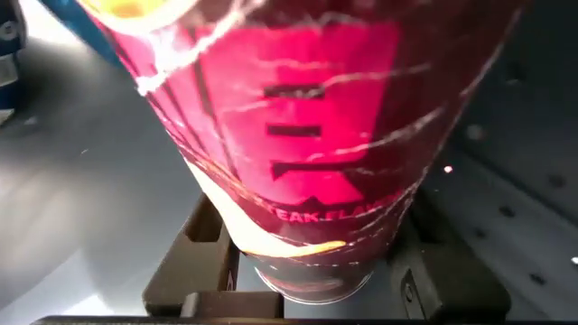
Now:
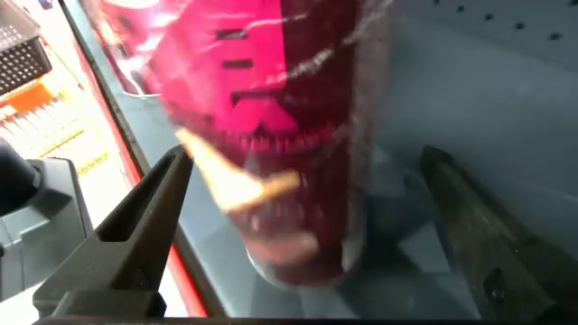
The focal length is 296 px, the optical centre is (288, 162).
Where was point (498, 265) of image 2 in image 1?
on the gripper
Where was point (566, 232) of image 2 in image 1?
out of view
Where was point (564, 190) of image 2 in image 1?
out of view
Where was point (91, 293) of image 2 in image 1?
on the gripper
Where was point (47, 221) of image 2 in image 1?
out of view
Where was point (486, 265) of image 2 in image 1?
on the gripper
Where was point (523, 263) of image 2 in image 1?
on the gripper
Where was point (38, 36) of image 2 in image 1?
out of view
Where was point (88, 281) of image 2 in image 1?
on the gripper
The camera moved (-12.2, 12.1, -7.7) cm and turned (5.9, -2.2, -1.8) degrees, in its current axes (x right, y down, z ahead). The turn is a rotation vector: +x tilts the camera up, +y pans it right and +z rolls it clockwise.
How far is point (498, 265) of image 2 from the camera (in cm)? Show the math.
Same point in image 1: it moves with the camera, so can't triangulate
Depth by eye ~ 7.7 cm
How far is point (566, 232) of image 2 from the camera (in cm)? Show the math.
Same point in image 1: out of view, so can't triangulate
Depth by eye ~ 15.3 cm
